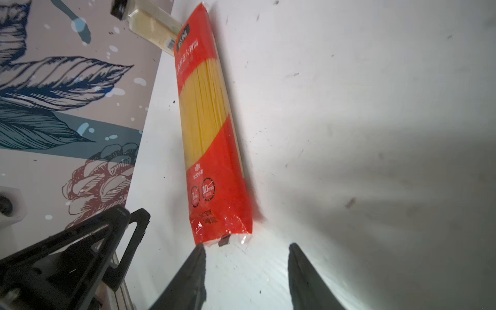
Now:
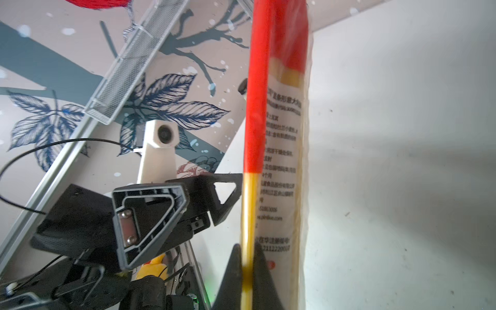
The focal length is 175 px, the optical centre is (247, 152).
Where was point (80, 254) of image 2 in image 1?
moved
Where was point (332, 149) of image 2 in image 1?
[291, 73]
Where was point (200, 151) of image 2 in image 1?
[103, 139]
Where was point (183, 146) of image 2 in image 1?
[66, 140]
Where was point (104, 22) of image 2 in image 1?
out of view
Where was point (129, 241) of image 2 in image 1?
moved
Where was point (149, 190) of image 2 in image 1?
moved
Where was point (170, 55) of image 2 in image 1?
out of view
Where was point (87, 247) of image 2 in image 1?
moved
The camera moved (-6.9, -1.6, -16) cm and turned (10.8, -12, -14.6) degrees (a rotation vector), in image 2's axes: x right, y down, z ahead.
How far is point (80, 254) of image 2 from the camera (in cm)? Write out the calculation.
Match in image 1: it moved, so can't triangulate
Depth ~ 20.0 cm
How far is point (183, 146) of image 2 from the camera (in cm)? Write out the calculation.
Match in image 1: (66, 140)
Lens distortion: small
Corrected for the turn = (66, 140) rotated by (-10.8, 12, 14.6) degrees = (134, 139)
Shift in x = 134 - 183 = -49 px
Pixels from centre = 134 - 247 = -113 px
Depth = (focal length * move right - pixels from centre * move ahead) / shift = (175 * (-6.9) - (-113) * (-16)) / (-49) = (-1207.5 - 1808) / (-49) = -3015.5 / (-49) = 61.5 cm
